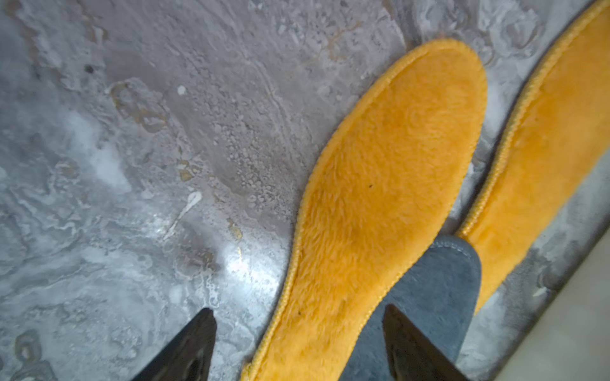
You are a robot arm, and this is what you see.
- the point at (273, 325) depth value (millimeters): 122
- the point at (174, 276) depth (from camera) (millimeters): 108
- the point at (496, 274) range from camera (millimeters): 140
